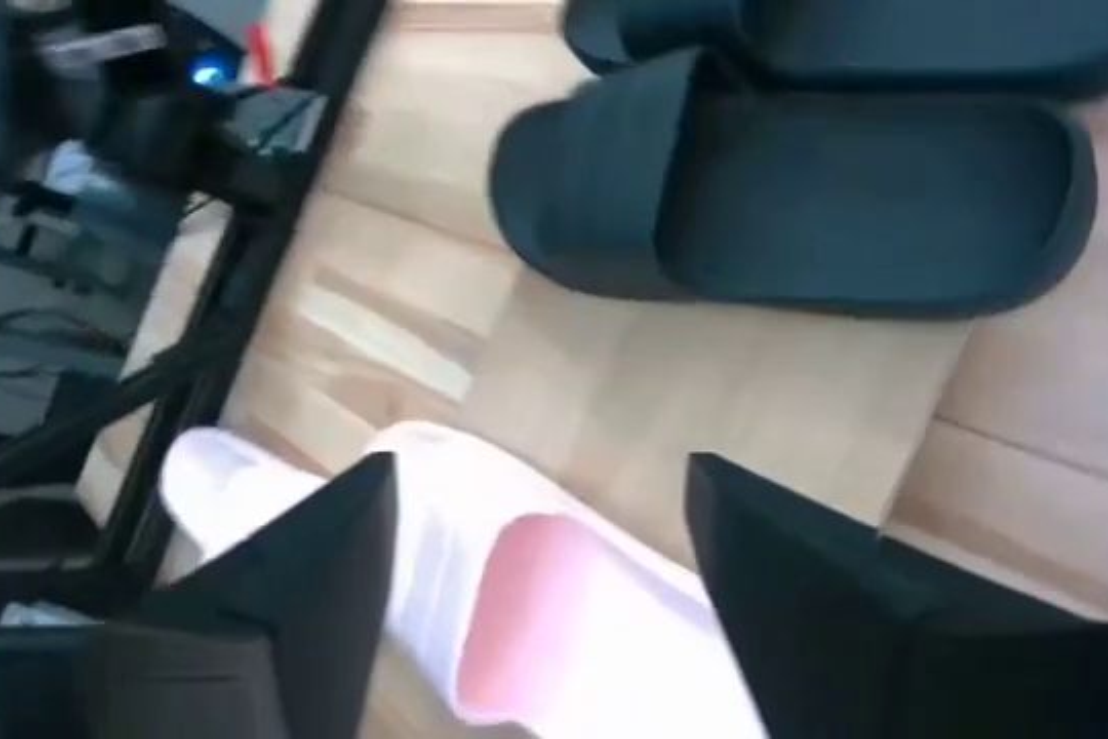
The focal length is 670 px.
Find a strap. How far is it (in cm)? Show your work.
Pixel: (624, 113)
Opposite edges: (608, 294), (625, 71)
Size in the image = √((625 − 608)² + (294 − 71)²) = 224 px
True size ≈ 9.2 cm
Distance = focal length × true size / size in the image = 670 × 9.2 / 224 = 27.5 cm
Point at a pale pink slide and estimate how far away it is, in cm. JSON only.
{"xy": [555, 627], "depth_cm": 30.8}
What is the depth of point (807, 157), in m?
0.239
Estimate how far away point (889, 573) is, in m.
0.067
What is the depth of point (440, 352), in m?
0.434
